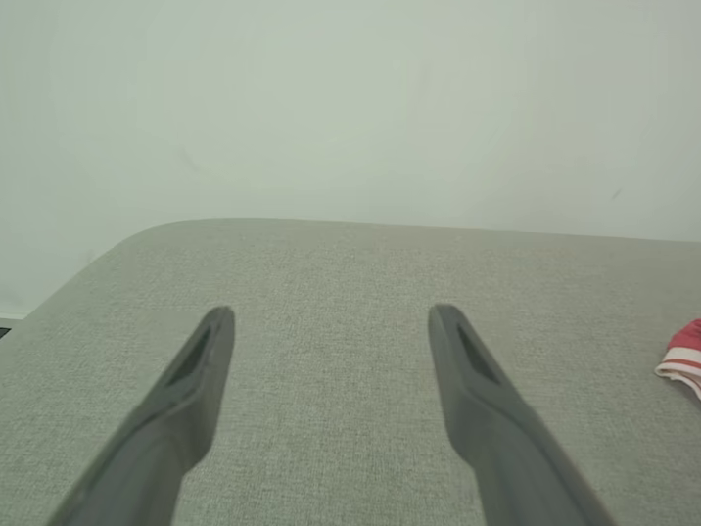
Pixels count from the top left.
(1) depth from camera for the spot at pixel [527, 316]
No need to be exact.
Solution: roughly 34 cm
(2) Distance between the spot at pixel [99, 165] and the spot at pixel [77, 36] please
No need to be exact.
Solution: roughly 17 cm
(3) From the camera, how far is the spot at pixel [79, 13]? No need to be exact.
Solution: roughly 63 cm
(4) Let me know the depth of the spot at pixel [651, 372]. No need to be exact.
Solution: roughly 29 cm
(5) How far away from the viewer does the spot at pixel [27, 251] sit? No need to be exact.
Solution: roughly 79 cm
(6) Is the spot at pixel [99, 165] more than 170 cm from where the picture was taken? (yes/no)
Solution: no
